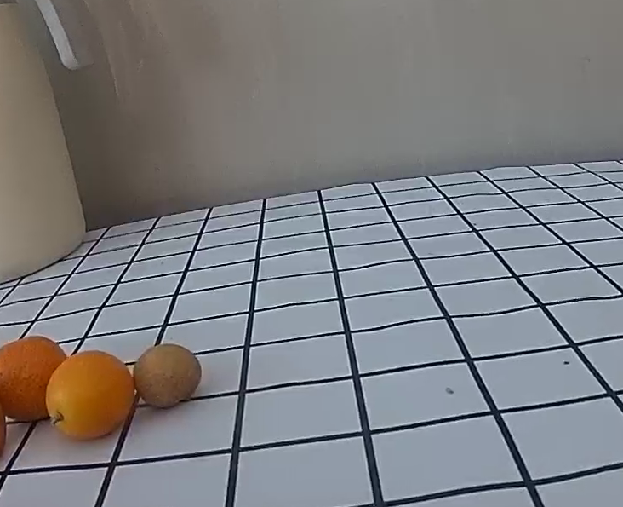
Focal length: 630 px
Operator: Depth of the spot at <13, 329> from the viewer, in metres?
Robot: about 0.363 m
Operator: Need depth of the spot at <603, 149> from the camera. Give it in metres.
Robot: about 0.569 m
Operator: How far is the spot at <13, 329> away from the spot at <300, 316>, in metres?
Robot: about 0.185 m
Operator: Tell me the distance between the camera and the spot at <300, 316>. Give it in metres.
Robot: about 0.318 m
Operator: distance camera the spot at <146, 461>
Give it in metres.
Robot: about 0.218 m
